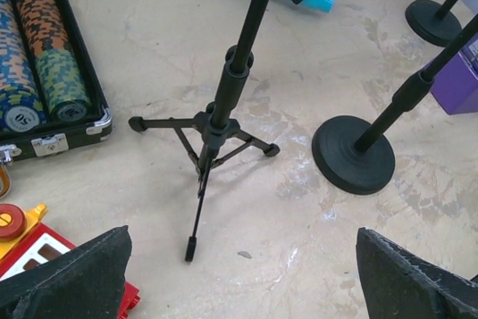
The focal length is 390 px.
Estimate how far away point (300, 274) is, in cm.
39.2
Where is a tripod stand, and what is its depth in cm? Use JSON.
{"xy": [212, 122], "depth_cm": 32.7}
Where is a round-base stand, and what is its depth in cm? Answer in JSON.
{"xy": [359, 172], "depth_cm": 46.0}
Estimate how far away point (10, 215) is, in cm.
28.3
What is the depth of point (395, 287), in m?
0.107
